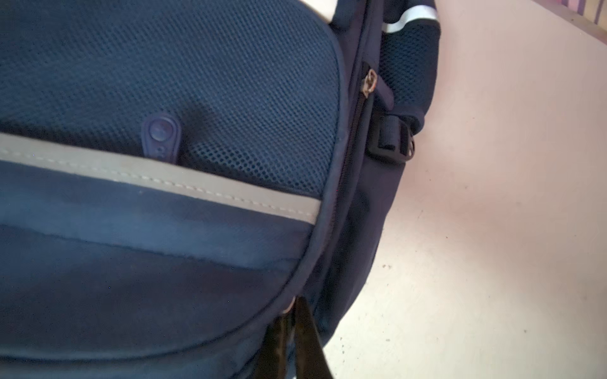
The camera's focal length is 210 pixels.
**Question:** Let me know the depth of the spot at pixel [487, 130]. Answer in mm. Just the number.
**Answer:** 210

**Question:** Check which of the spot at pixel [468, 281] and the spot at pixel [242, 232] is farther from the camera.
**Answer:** spot at pixel [468, 281]

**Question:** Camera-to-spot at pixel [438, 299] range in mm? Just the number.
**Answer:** 198

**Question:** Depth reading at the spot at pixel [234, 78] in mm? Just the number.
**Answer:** 81

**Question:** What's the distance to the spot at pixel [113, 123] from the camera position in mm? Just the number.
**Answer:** 70

